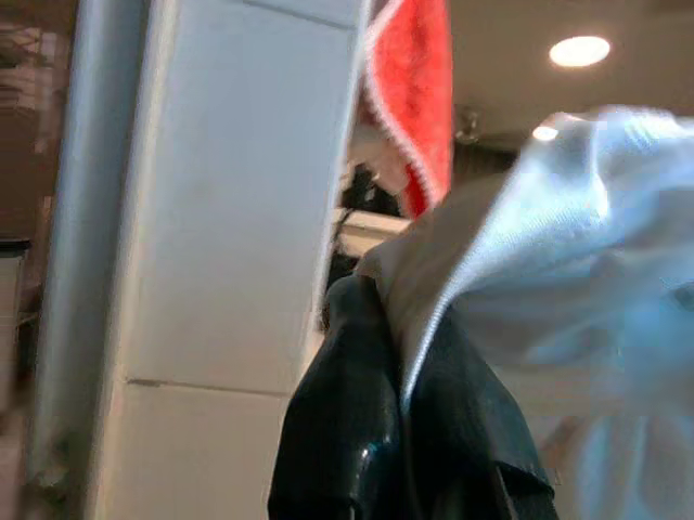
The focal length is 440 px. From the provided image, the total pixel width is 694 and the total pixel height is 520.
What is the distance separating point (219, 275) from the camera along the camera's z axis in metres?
0.324

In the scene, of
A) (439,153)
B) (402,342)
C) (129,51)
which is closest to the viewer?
(402,342)

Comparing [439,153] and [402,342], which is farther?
[439,153]

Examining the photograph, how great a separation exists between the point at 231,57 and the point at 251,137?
0.055 metres

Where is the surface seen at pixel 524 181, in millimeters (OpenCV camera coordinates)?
(30, -14, 75)

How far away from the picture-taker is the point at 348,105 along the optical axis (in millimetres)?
332

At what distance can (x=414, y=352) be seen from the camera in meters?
0.066

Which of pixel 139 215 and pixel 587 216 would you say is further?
pixel 139 215

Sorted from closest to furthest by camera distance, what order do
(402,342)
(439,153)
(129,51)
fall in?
1. (402,342)
2. (129,51)
3. (439,153)

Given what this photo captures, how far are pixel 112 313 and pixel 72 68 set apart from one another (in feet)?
0.544

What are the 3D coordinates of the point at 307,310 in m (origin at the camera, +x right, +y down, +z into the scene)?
(-0.033, 0.038, 0.341)

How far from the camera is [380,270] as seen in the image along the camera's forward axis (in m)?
0.091

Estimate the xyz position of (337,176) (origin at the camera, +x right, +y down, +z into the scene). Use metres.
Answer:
(-0.009, -0.065, 0.336)

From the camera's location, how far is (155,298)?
316mm

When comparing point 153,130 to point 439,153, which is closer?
point 153,130

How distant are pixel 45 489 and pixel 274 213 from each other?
0.815 ft

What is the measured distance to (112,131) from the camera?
29.5 cm

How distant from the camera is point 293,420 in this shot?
0.060m

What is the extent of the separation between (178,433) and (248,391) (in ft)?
0.198

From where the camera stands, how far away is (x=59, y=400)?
0.303 m

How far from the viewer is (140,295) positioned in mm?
313

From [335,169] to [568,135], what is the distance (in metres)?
0.265

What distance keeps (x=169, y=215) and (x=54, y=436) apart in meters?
0.173
